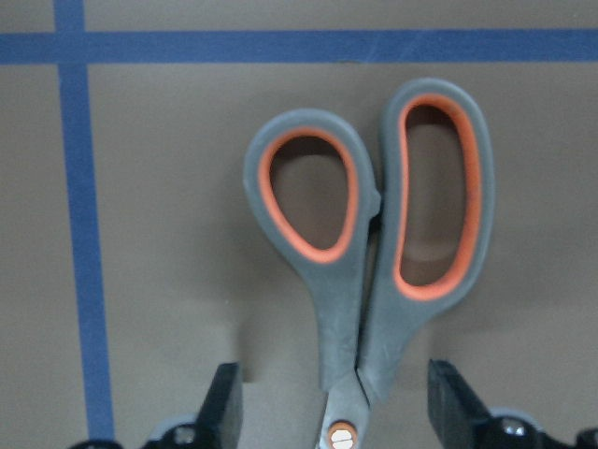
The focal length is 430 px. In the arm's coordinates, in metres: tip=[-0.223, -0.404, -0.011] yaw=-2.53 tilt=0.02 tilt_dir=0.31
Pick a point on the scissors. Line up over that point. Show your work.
Scissors: at (358, 360)
Spot straight below the gripper: (333, 382)
Offset right in the picture ≈ 0.008 m
Offset up in the picture ≈ 0.011 m
Picture right, in the arm's axes = (cos(yaw), sin(yaw)) = (cos(-2.53), sin(-2.53)) = (-0.819, -0.574)
Picture up, in the arm's axes = (-sin(yaw), cos(yaw)) = (0.574, -0.819)
Move = offset right × picture right + offset up × picture up = 0.008 × (-0.819, -0.574) + 0.011 × (0.574, -0.819) = (0.000, -0.014) m
New position = tip + move = (-0.223, -0.404) + (0.000, -0.014) = (-0.223, -0.418) m
Distance to move = √(0.000² + (-0.014)²) = 0.014 m
Lined up before the move (within 0.02 m)? 0.014 < 0.02, so yes
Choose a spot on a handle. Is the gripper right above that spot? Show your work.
Handle: at (402, 306)
Spot straight below the gripper: (333, 382)
Offset right in the picture ≈ 0.022 m
Offset up in the picture ≈ 0.032 m
Picture right, in the arm's axes = (cos(yaw), sin(yaw)) = (cos(-2.53), sin(-2.53)) = (-0.819, -0.574)
Picture up, in the arm's axes = (-sin(yaw), cos(yaw)) = (0.574, -0.819)
Move = offset right × picture right + offset up × picture up = 0.022 × (-0.819, -0.574) + 0.032 × (0.574, -0.819) = (0.000, -0.039) m
New position = tip + move = (-0.223, -0.404) + (0.000, -0.039) = (-0.223, -0.443) m
Distance to move = √(0.000² + (-0.039)²) = 0.039 m
Lined up (within 0.02 m)? 0.039 ≥ 0.02, so no
